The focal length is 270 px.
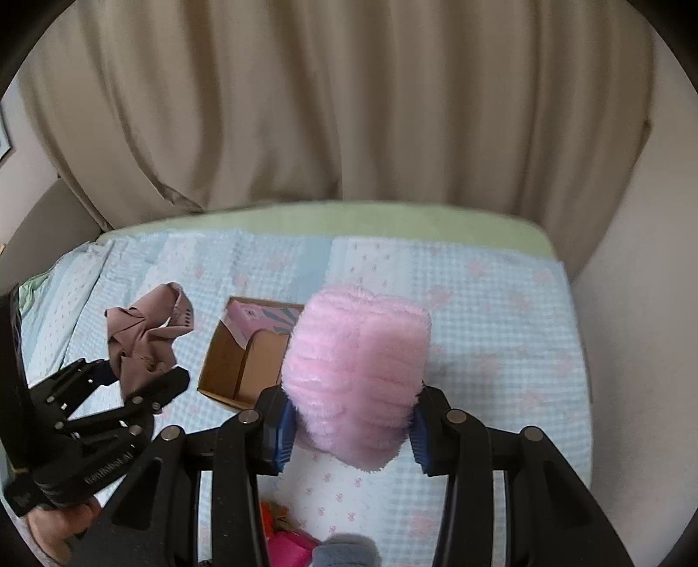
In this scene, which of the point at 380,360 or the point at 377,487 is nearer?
the point at 380,360

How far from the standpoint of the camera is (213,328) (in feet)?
1.703

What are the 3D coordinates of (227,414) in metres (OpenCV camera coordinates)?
(-0.223, 0.210, 0.421)

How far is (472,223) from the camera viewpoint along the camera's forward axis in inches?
23.65

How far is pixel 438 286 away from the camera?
50.9cm

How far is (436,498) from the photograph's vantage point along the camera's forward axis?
30.5 cm

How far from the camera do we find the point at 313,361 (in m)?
0.097

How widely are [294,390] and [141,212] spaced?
1.179 metres

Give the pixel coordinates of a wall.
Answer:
(645, 305)

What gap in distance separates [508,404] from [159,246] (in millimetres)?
1024

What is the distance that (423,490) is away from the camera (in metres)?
0.316

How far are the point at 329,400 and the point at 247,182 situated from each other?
28.91 inches

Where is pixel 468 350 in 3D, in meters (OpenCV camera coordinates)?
(0.207, 0.089, 0.430)

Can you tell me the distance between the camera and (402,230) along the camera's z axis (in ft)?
1.981

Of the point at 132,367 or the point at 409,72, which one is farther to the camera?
the point at 409,72

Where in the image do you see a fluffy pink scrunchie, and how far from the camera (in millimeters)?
(357,374), 92 millimeters

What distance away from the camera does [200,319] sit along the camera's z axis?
1.760 feet

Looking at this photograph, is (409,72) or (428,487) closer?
(428,487)

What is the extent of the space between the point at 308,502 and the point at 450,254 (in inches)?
21.52
